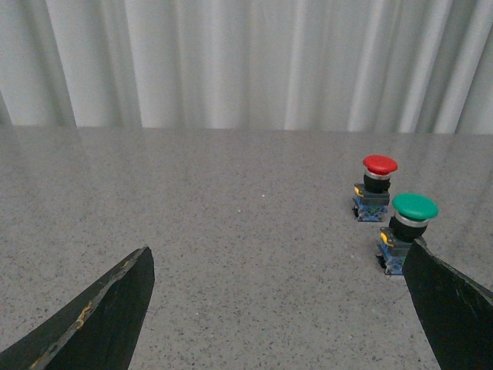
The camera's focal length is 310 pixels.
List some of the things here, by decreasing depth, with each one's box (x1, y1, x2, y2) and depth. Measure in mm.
1. red push button: [363, 155, 397, 176], 342 mm
2. green push button: [392, 193, 438, 220], 270 mm

